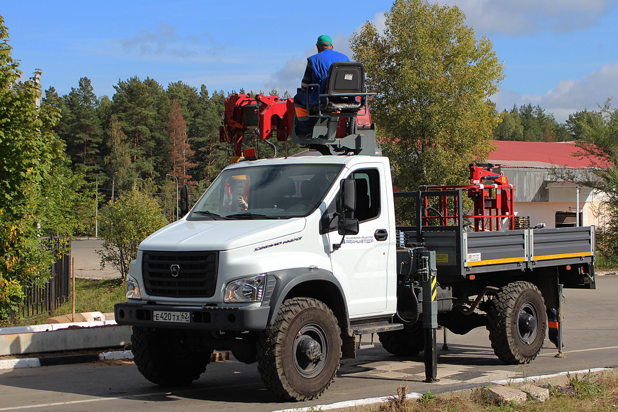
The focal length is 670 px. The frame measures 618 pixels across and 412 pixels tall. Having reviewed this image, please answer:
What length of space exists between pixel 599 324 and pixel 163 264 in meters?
10.3

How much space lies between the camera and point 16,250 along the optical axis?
11.4 m

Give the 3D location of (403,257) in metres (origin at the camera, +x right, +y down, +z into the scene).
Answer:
(1.14, 0.62, 8.10)

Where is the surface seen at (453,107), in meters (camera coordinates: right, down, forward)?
(5.94, -4.04, 27.39)

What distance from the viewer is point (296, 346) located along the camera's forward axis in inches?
267

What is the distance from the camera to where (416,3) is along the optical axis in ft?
90.9

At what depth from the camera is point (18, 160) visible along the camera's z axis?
36.8 feet

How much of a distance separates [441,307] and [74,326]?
559cm

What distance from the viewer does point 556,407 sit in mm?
6242

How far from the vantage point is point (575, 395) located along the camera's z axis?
6.68 m

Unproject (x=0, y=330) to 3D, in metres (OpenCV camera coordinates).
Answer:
(-4.55, 1.84, 9.88)

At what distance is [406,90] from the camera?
2700cm

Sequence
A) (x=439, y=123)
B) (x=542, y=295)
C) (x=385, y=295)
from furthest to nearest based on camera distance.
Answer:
(x=439, y=123)
(x=542, y=295)
(x=385, y=295)

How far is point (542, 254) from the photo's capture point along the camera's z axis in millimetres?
9812

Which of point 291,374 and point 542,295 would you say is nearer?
point 291,374

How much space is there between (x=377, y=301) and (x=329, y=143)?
2.10 meters

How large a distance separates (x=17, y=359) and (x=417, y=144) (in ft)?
70.0

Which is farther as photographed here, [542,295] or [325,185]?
[542,295]

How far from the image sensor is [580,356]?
33.1 feet

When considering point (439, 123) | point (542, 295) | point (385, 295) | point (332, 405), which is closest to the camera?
point (332, 405)

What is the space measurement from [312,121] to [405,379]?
3.48m

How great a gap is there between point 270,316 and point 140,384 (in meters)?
2.55
